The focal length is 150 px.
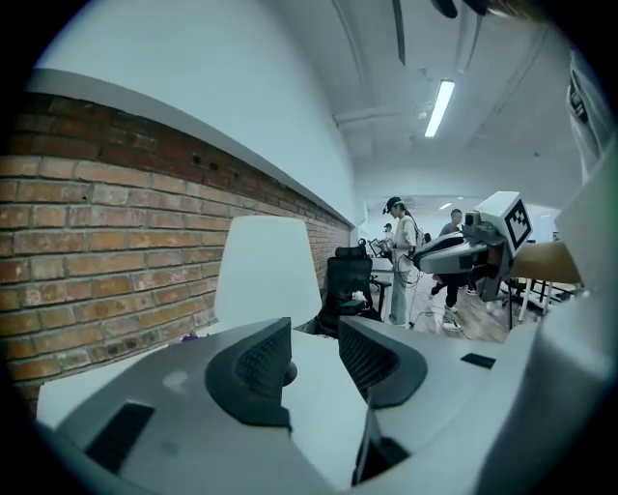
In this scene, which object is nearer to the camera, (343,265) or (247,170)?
(247,170)

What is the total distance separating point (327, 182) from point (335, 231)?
0.915 metres

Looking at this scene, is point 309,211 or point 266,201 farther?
point 309,211

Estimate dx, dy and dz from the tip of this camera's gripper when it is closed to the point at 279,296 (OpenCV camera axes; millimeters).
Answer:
(-58, 26, 114)

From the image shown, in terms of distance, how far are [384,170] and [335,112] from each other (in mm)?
1888

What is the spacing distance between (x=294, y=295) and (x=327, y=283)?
145.7 cm

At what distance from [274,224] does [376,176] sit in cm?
352.5

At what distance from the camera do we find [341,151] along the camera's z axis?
1.969 meters

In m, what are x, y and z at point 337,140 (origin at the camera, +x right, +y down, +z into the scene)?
(0.373, -1.486, 1.762)

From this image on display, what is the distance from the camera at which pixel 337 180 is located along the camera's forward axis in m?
1.680

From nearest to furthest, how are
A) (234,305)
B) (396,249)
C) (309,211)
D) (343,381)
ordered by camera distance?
(234,305), (343,381), (309,211), (396,249)

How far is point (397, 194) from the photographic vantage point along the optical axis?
2857mm

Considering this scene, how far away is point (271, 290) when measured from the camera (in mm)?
221

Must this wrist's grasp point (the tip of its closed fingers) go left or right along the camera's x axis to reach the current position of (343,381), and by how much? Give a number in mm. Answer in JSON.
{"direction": "right", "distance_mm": 71}

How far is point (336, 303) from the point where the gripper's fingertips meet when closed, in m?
1.373

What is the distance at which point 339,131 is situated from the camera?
1915mm

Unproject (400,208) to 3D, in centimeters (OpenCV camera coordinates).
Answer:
(102.3, -44.0, 149.0)

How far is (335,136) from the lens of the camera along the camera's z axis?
1.675 metres

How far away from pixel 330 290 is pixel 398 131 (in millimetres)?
2960

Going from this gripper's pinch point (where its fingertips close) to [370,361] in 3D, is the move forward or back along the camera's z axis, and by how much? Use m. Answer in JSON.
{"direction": "back", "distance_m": 0.049}

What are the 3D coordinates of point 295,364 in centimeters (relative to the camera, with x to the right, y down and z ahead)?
(-4.0, 32.0, 33.0)

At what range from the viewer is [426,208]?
351.7cm

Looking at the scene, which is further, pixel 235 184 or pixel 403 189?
pixel 403 189

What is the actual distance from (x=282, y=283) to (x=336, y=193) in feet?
5.259

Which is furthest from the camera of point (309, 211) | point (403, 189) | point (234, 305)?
point (403, 189)

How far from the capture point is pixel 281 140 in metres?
0.645

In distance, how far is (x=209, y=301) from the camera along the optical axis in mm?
470
